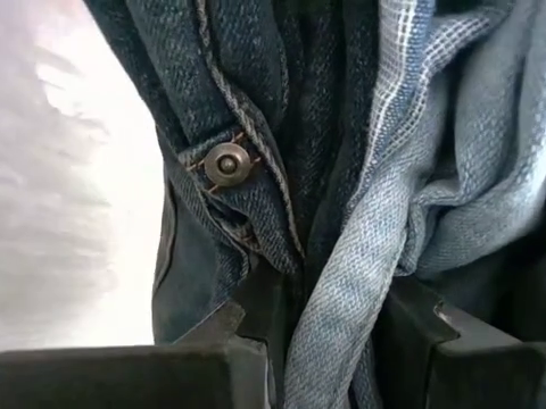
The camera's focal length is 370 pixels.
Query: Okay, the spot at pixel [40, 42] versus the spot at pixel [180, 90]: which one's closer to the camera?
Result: the spot at pixel [180, 90]
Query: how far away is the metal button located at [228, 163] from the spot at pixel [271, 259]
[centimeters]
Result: roughly 2.7 centimeters
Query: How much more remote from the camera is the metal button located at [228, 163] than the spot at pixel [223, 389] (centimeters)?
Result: roughly 4.9 centimeters
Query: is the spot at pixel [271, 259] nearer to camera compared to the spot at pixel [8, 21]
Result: yes
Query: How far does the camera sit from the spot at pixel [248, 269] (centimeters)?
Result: roughly 9.9 centimeters
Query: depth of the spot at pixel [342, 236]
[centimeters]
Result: roughly 8.1 centimeters
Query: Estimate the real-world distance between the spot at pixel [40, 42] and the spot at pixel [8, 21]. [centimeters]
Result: roughly 1.9 centimeters
